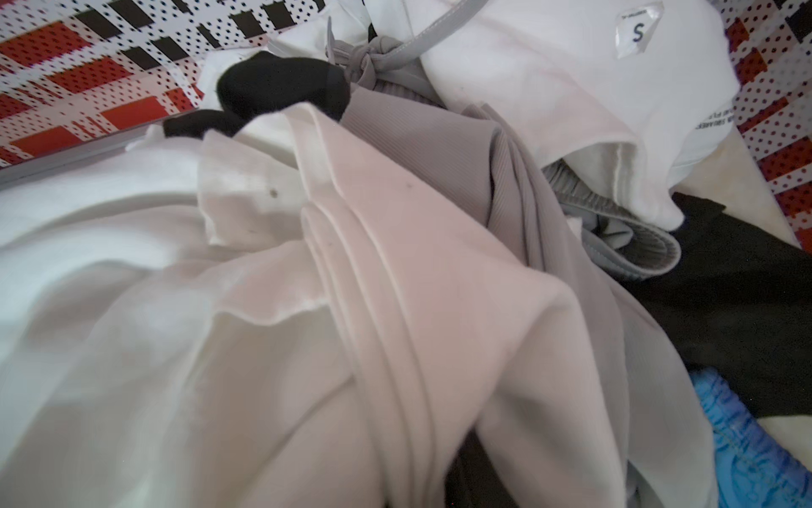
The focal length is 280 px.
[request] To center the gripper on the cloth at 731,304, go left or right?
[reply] Right
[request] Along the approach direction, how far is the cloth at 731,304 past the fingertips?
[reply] About 0.073 metres
